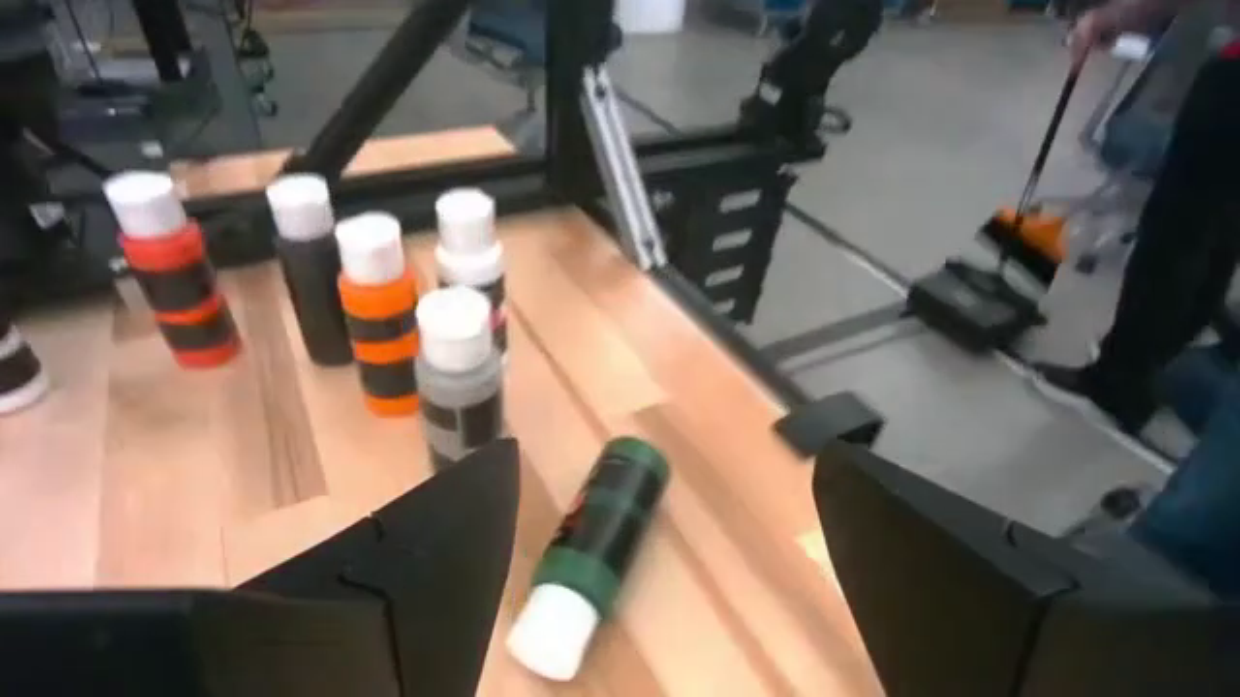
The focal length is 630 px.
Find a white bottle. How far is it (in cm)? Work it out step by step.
Location: (467, 250)
Edges: (438, 279), (505, 269)
Size in pixels = √((505 − 438)² + (279 − 269)²) = 68 px
Actual size ≈ 3.3 cm
Depth = focal length × actual size ÷ size in pixels = 630 × 3.3 ÷ 68 = 30.6 cm
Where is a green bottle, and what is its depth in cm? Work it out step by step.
Location: (588, 560)
Edges: (552, 538), (623, 574)
Size in pixels = √((623 − 552)² + (574 − 538)²) = 80 px
Actual size ≈ 3.0 cm
Depth = focal length × actual size ÷ size in pixels = 630 × 3.0 ÷ 80 = 23.6 cm
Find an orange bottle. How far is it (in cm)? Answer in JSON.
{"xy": [376, 279], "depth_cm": 27.5}
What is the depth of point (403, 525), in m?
0.070
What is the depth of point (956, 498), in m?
0.081
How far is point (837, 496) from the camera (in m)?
0.098
